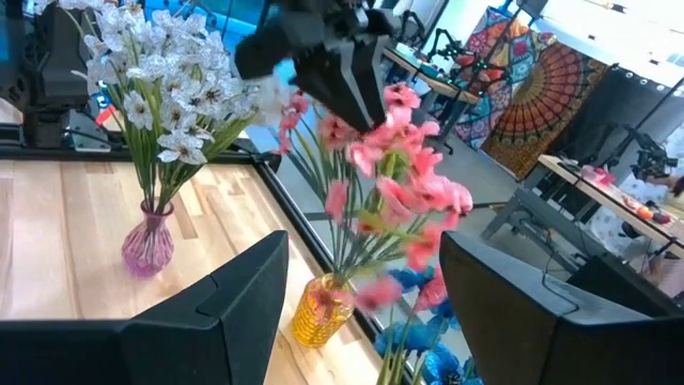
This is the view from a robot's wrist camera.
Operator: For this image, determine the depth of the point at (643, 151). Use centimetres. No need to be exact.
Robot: around 265 cm
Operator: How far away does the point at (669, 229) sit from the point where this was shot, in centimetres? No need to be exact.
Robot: around 214 cm
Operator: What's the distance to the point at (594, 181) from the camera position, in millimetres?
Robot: around 2413 mm
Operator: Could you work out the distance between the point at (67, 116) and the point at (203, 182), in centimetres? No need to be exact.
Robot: around 23 cm
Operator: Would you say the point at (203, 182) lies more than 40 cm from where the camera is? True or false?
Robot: true
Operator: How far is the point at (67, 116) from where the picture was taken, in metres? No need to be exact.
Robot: around 0.54 m
